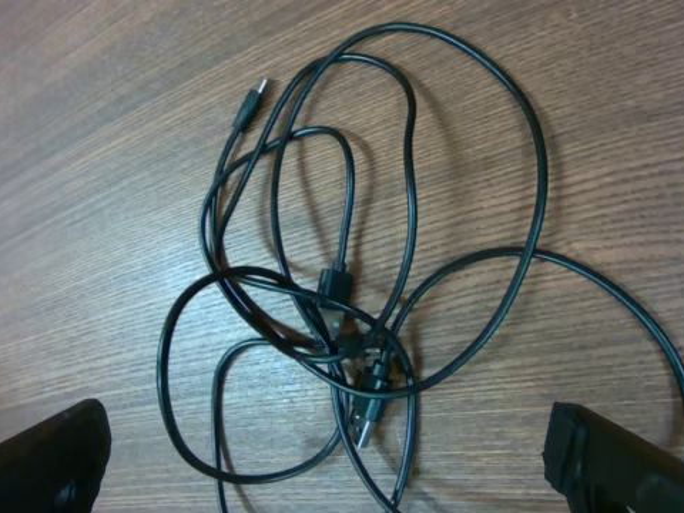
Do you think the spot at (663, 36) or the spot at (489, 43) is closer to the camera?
the spot at (663, 36)

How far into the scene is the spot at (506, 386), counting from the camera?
169 mm

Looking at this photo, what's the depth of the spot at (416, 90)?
197 mm

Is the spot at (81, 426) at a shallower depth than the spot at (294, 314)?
yep

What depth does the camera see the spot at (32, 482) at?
70 mm

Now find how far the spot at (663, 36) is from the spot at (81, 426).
207 mm

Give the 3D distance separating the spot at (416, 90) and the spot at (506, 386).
125 mm

